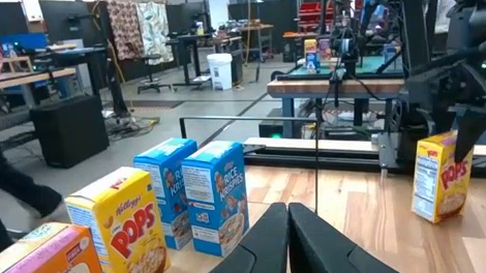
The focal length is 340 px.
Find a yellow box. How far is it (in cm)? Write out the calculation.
Location: (442, 177)
Edges: (438, 223), (446, 132)
Apparent span = √((446 − 438)² + (223 − 132)²) = 91 px
Physical span ≈ 13.9 cm
Distance = focal length × physical span ÷ apparent span = 340 × 13.9 ÷ 91 = 51.9 cm
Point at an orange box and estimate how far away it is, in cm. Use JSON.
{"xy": [52, 258], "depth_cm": 22.9}
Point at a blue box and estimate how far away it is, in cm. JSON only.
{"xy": [159, 161], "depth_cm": 38.0}
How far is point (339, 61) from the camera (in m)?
1.907
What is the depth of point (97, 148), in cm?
362.4
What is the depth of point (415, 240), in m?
0.479
